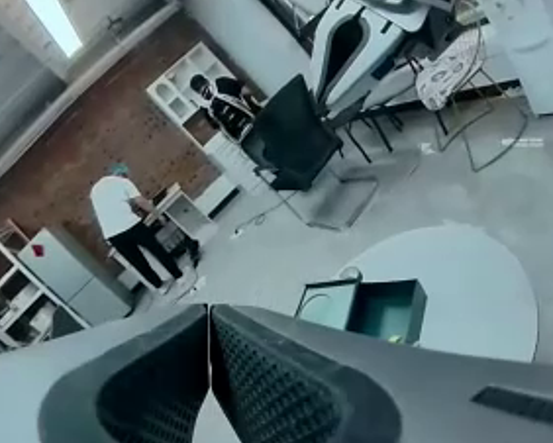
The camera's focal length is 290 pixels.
> I want to know how far the box seen at <363, 306> is from pixel <8, 218>. Use a full sentence.
Between the box seen at <363, 306> and pixel <8, 218>, the distance is 509 cm.
> From where this photo was taken, how far away is pixel <183, 42>? Use a full sentence.
The distance from the camera to pixel <183, 42> comes out to 405 cm.
> i need the depth for pixel <46, 318>
Use a full sentence.
Pixel <46, 318> appears at a camera distance of 341 cm.
> Find the distance between pixel <140, 147> and pixel <304, 134>. Use a full sentence.
The distance from pixel <140, 147> to pixel <304, 134> is 302 cm.
> In this image, which is closer: pixel <220, 277> or the box seen at <363, 306>? Use a full sentence.
Of the two, pixel <220, 277> and the box seen at <363, 306>, the one nearest the camera is the box seen at <363, 306>.
> what is distance of pixel <51, 59> to the camera
Use a full sentence.
From the lens, pixel <51, 59> is about 252 cm away.
> Could you tell me how far apart pixel <46, 318> and pixel <51, 59> really are? Use a full sentence.
The straight-line distance between pixel <46, 318> and pixel <51, 59> is 356 cm.
